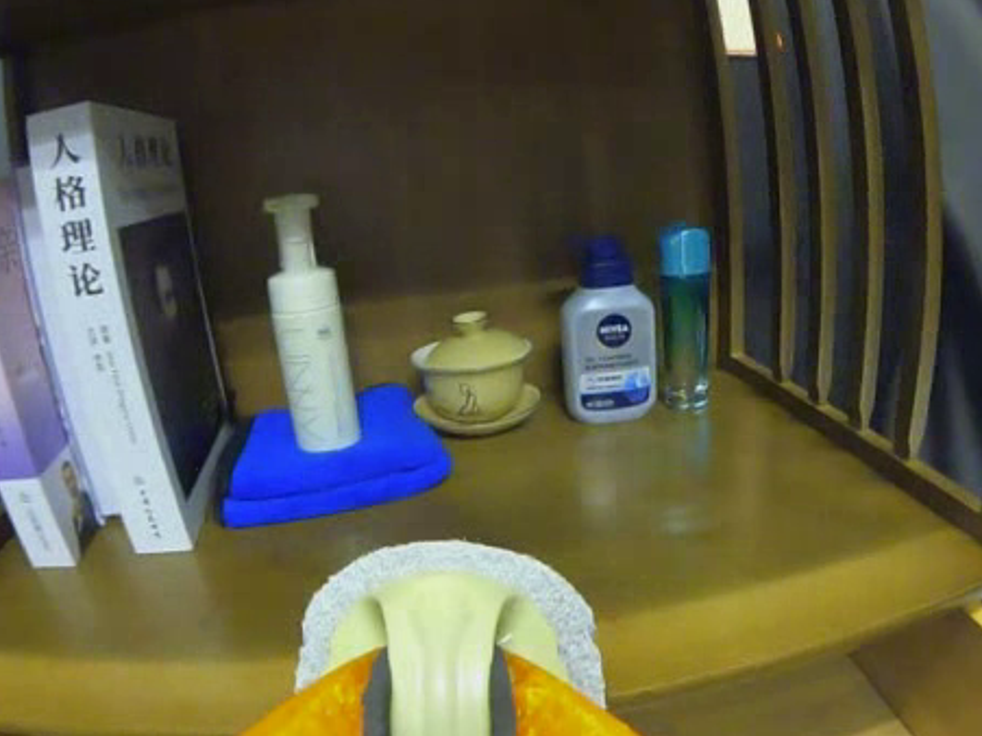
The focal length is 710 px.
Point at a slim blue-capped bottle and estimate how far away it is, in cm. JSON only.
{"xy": [682, 316], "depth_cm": 47.5}
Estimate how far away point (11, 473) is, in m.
0.321
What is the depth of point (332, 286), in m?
0.438
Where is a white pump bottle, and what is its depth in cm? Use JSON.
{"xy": [308, 327], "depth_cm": 42.9}
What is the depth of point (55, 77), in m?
0.439
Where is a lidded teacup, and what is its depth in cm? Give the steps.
Location: (475, 377)
Edges: (416, 379), (535, 367)
Size in pixels = sqrt((535 - 416)**2 + (379 - 367)**2) = 120 px
Physical size ~ 7.9 cm
Depth = focal length * physical size / size in pixels = 710 * 7.9 / 120 = 46.7 cm
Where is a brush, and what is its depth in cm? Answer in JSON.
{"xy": [445, 652], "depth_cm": 12.9}
